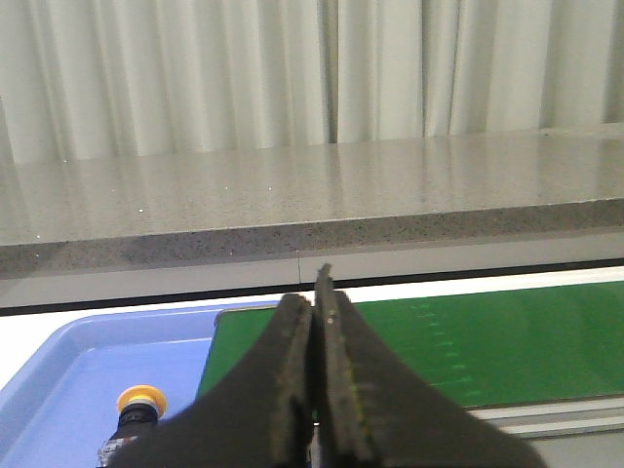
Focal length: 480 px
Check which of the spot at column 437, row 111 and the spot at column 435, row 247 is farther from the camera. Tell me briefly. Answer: The spot at column 437, row 111 sits farther back.
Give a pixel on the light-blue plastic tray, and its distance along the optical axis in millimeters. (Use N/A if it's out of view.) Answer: column 58, row 375, 470 millimeters
